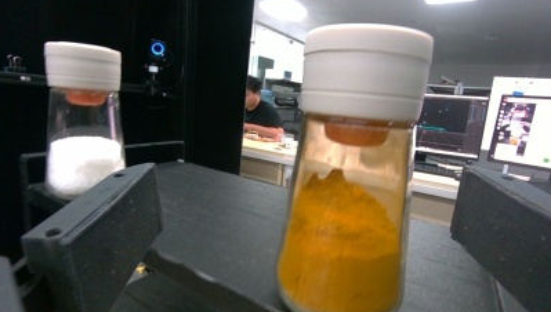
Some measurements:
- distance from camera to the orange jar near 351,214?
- 0.12 m.
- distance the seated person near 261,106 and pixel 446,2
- 3.03 m.
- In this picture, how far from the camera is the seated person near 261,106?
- 2.44 m.
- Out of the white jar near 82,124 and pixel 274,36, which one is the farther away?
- Pixel 274,36.
